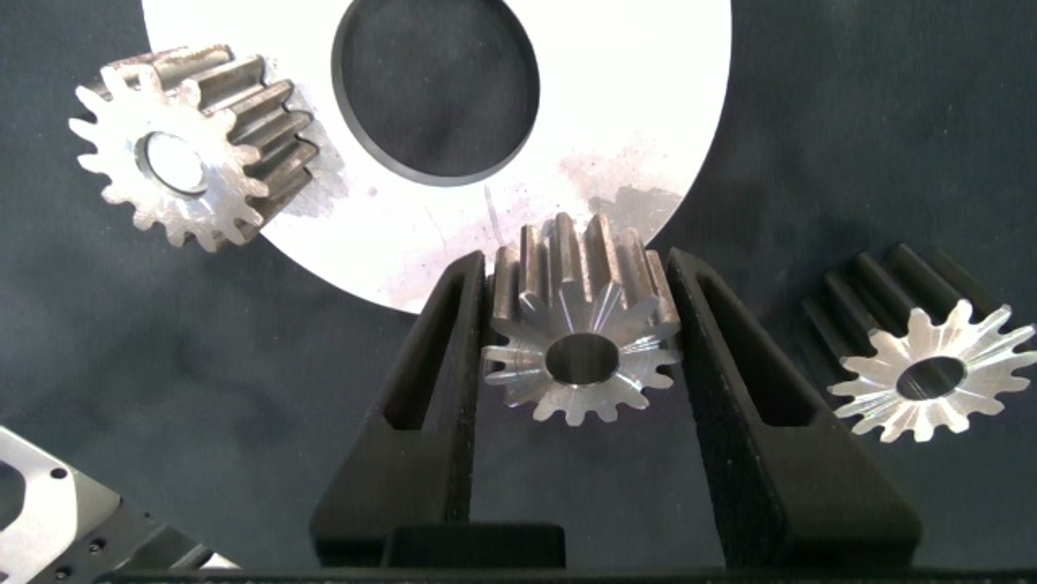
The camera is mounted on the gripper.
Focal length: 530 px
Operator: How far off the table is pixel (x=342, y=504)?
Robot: 102 mm.
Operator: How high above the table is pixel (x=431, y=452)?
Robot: 93 mm.
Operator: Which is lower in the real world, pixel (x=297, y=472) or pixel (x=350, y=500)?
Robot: Pixel (x=297, y=472).
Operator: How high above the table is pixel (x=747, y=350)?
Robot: 66 mm.
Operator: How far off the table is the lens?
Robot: 141 mm.
